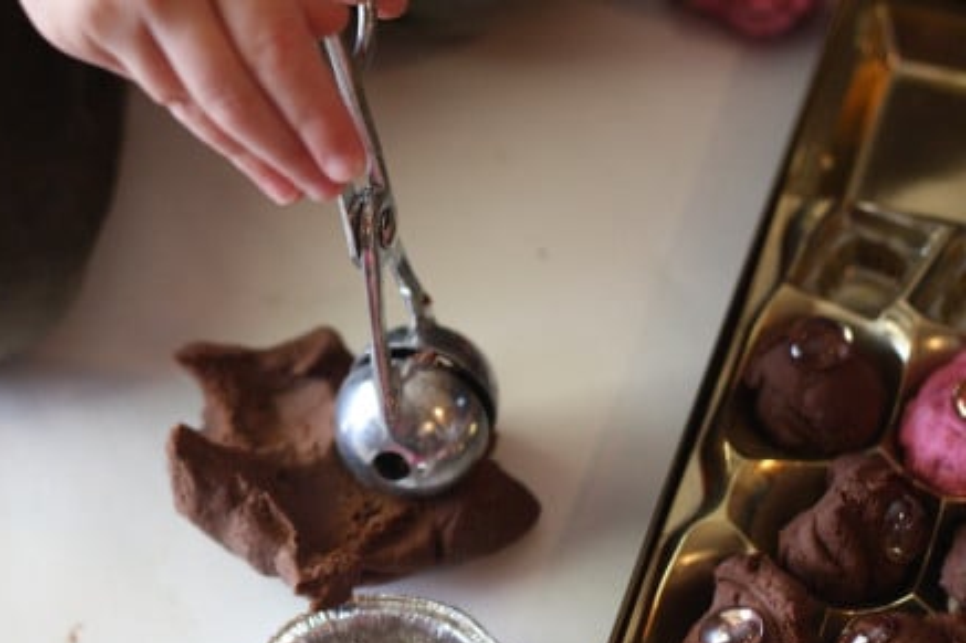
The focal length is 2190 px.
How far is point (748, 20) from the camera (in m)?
0.62
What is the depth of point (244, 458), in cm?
51.9
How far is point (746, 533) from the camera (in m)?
0.51
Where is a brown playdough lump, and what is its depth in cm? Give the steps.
Pixel: (306, 478)
Endpoints: (177, 359), (487, 553)
Apparent span = √((487 − 177)² + (553 − 359)²) = 366 px
True span ≈ 8.7 cm
Distance = focal length × true span ÷ apparent span = 2190 × 8.7 ÷ 366 = 52.1 cm
